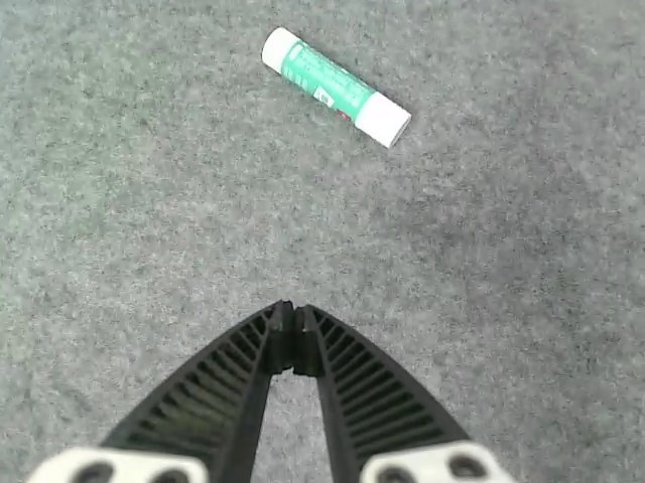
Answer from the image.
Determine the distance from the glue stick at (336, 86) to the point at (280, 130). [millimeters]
38

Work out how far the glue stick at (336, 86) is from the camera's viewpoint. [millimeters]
233

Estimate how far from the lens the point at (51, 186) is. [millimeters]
253

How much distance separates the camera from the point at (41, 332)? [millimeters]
239

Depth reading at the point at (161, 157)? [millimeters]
251

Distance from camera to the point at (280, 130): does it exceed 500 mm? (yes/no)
no

